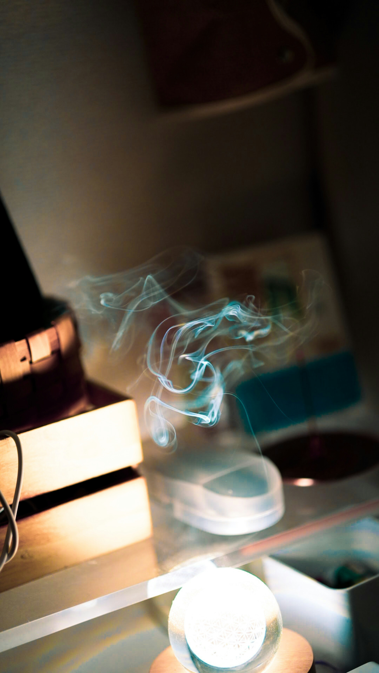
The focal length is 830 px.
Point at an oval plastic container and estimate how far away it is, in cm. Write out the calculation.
Position in the image: (216, 486)
Endpoints: (143, 468), (283, 504)
Apparent size = √((283 − 143)² + (504 − 468)²) = 145 px
Real size ≈ 9.5 cm
Distance = focal length × real size ÷ apparent size = 830 × 9.5 ÷ 145 = 54.4 cm
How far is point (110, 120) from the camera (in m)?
0.61
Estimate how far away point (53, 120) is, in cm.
58.6
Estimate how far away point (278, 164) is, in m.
0.68
